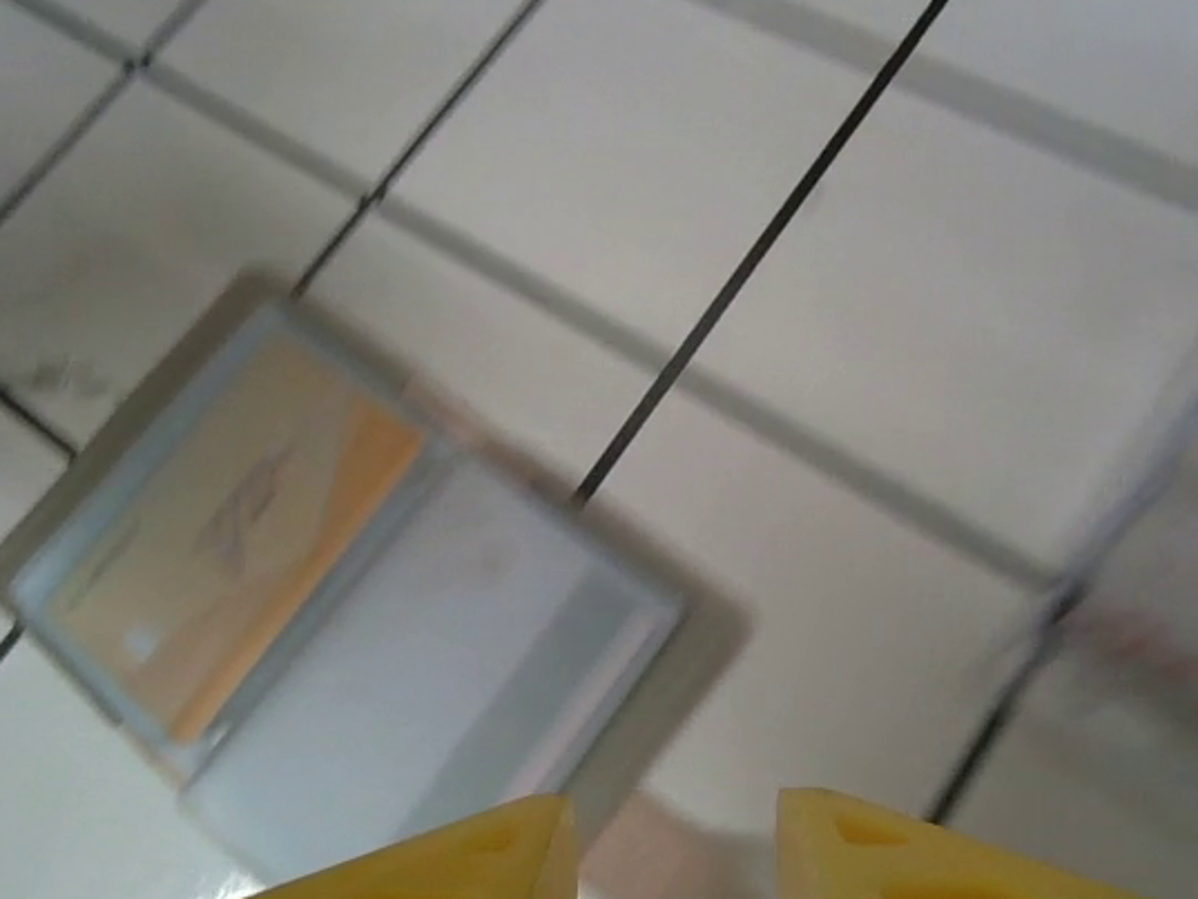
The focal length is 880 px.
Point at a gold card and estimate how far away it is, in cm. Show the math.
Pixel: (195, 581)
Edges: (117, 677), (350, 378)
Size in the image = sqrt((350 - 117)^2 + (677 - 378)^2) = 379 px
Real size ≈ 8.6 cm
Distance = focal length * real size / size in the image = 880 * 8.6 / 379 = 20.0 cm
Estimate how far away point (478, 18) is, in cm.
24.9
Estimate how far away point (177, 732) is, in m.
0.19
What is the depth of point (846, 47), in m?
0.23
